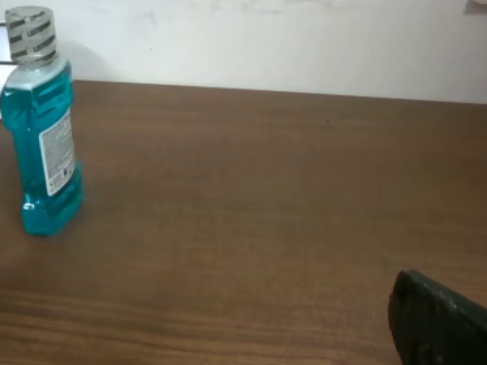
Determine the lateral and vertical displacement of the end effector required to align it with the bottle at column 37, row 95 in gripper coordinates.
Left by 0.100 m, down by 0.023 m
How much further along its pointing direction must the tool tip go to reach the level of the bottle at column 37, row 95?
0.200 m
